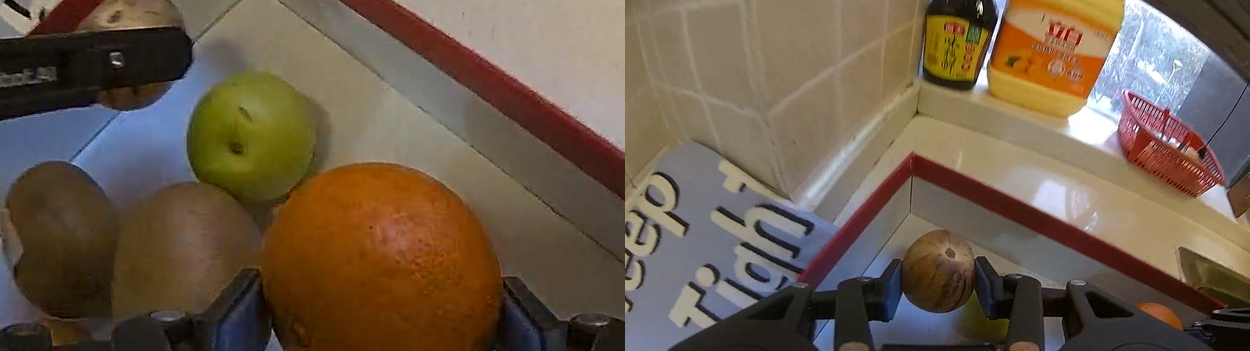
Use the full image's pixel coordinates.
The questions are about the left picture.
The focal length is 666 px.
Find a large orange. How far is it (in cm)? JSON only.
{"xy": [382, 286], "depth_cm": 11.4}
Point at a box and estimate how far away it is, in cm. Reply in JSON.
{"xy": [560, 122], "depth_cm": 15.5}
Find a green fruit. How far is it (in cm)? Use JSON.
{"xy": [252, 134], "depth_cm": 22.0}
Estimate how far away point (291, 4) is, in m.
0.292
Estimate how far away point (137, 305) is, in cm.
18.7
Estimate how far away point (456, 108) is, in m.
0.215
